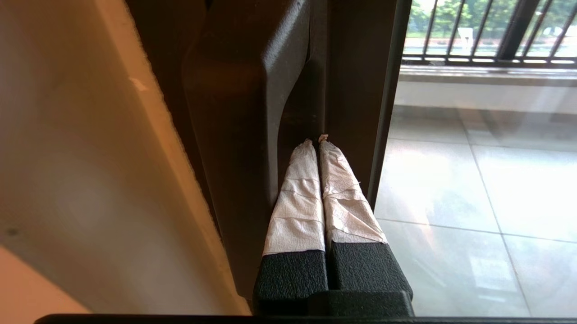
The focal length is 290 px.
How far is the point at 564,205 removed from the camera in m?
1.175

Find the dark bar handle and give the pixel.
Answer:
(234,113)

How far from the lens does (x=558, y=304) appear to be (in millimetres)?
951
